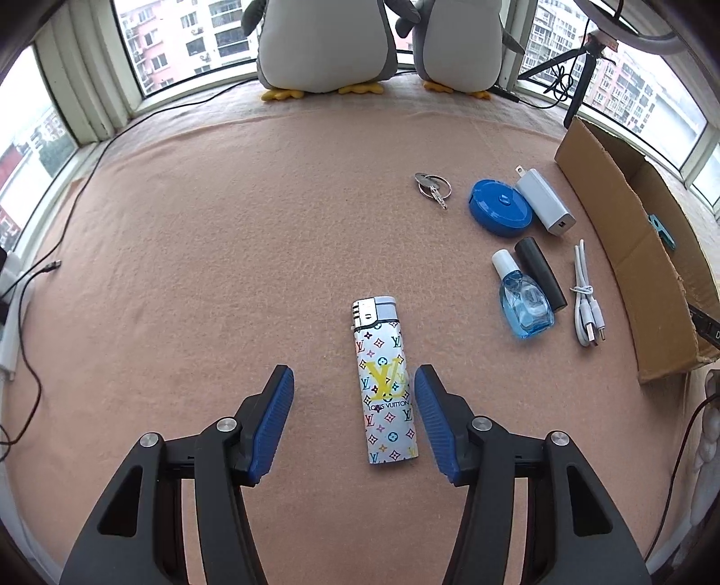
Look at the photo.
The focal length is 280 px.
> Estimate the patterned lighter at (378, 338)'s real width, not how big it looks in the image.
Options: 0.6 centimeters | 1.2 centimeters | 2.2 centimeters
2.2 centimeters
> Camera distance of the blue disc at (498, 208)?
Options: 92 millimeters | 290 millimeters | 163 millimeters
163 millimeters
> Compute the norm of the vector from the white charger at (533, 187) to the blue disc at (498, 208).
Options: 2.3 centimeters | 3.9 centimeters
3.9 centimeters
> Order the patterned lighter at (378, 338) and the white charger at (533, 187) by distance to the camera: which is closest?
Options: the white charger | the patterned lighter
the patterned lighter
